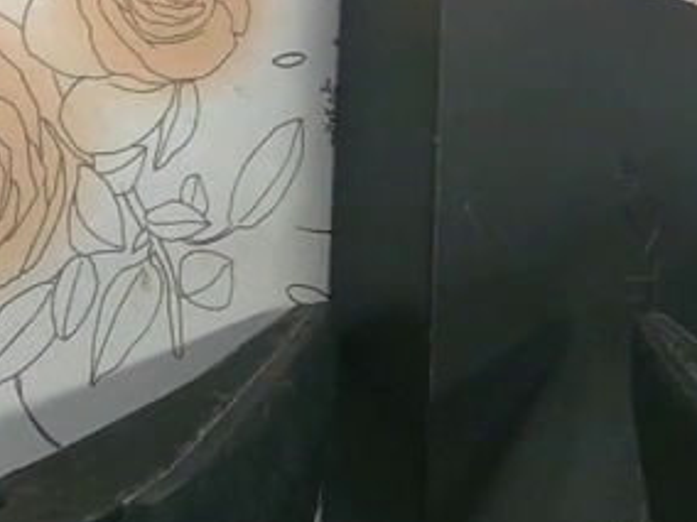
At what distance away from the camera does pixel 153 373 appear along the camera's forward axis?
141 millimetres

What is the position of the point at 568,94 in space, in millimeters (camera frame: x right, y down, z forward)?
(36, -27, 154)

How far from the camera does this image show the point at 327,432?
0.152 metres

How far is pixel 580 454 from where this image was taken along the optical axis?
15.8 centimetres

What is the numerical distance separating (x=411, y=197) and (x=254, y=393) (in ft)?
0.149

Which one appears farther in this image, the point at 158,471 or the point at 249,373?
the point at 249,373

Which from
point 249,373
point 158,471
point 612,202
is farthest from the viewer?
point 612,202

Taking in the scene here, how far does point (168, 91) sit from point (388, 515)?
69 mm

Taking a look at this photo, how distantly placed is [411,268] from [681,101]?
0.226 feet

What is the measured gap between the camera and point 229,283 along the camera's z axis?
0.484ft

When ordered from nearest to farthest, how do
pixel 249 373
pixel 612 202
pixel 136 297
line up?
pixel 249 373, pixel 136 297, pixel 612 202

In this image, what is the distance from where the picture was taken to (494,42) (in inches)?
5.67

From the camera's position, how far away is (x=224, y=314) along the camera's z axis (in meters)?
0.147

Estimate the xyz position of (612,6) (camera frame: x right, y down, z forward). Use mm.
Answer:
(45, -44, 160)

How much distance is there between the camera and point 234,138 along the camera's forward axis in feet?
0.483

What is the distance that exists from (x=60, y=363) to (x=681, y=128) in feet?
0.374

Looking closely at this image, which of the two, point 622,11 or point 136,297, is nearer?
point 136,297

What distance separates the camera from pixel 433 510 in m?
0.139

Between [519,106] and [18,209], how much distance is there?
0.073 metres

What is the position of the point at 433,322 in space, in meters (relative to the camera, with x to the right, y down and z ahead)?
(0.012, 0.009, 0.139)

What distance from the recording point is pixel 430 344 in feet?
0.455

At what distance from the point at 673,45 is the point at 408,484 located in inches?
3.69

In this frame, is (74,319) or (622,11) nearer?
(74,319)
